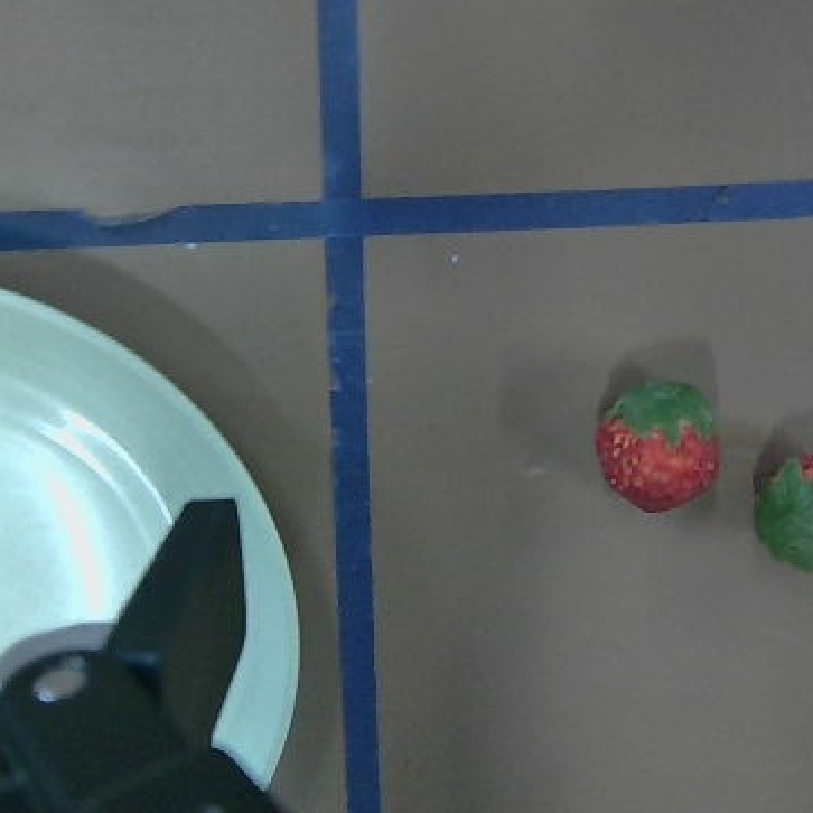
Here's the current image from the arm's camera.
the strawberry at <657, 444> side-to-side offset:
3 centimeters to the right
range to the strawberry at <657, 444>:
26 centimeters
